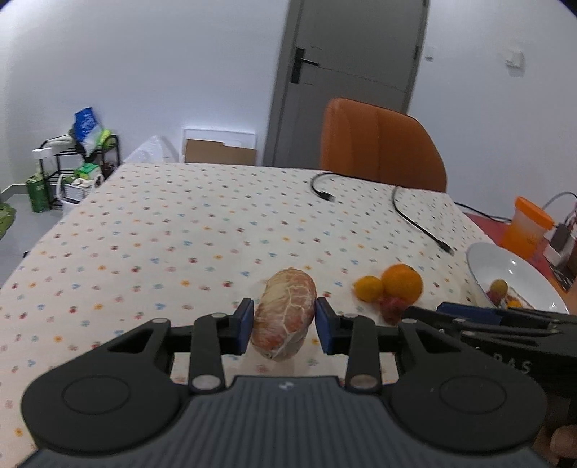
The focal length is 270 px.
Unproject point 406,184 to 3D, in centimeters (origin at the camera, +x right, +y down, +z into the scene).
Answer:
(35.3, -16.3, 71.9)

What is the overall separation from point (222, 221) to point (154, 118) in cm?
153.2

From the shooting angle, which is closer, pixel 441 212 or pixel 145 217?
pixel 145 217

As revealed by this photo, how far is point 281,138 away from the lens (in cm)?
158.3

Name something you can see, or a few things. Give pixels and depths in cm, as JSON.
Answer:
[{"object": "table", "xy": [180, 223], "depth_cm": 29.4}, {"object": "peeled grapefruit segment", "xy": [285, 313], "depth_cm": 13.0}]

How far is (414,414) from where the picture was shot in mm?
45

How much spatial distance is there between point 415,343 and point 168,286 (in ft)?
0.653

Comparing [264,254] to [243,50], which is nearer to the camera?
[264,254]

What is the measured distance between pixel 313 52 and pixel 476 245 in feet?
4.913

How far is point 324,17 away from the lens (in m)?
1.157

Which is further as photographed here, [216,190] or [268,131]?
[268,131]

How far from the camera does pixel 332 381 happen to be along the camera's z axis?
0.060 meters

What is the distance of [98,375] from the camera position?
5.2cm

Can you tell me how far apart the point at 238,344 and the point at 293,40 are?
1.658m

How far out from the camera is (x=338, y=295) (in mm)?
240

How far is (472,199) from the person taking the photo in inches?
39.37

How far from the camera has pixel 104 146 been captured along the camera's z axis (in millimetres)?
1311

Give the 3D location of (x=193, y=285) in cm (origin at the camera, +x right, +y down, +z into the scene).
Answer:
(-8.0, 3.9, 22.1)
